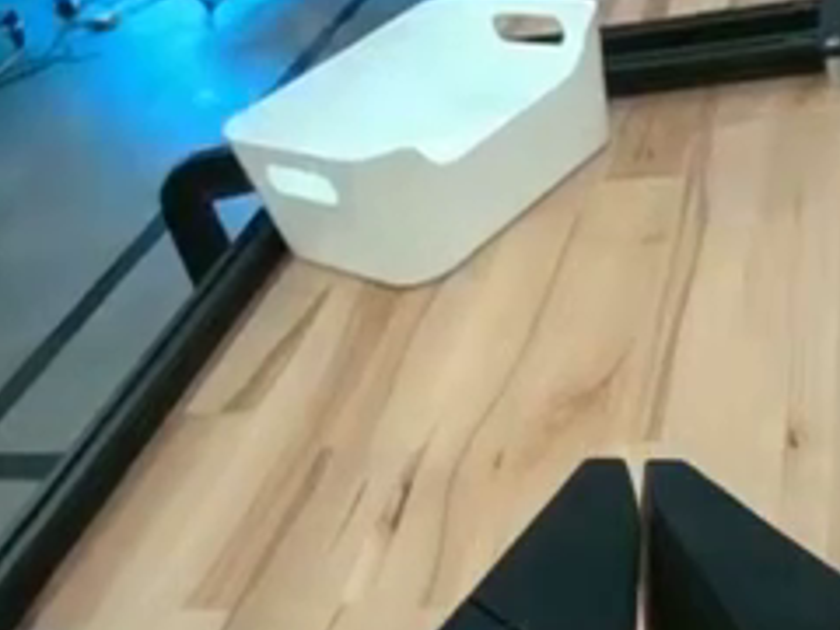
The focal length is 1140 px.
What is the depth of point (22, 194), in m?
3.169
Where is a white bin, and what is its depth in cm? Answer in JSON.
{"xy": [393, 190], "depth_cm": 56.1}
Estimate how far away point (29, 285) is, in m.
2.672
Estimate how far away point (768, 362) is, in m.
0.477
